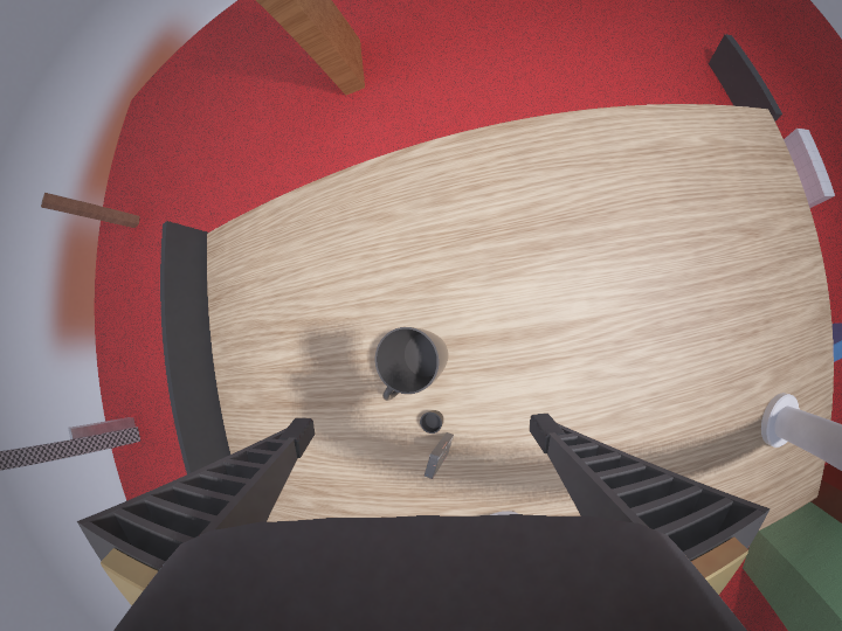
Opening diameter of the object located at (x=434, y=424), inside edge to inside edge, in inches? 1.1
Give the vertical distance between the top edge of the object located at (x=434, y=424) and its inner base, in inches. 0.6
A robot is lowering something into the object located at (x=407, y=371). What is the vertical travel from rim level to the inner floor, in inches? 3.2
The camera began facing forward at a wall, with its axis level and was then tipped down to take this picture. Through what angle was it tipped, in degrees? 73
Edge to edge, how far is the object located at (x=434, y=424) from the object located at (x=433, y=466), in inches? 0.4
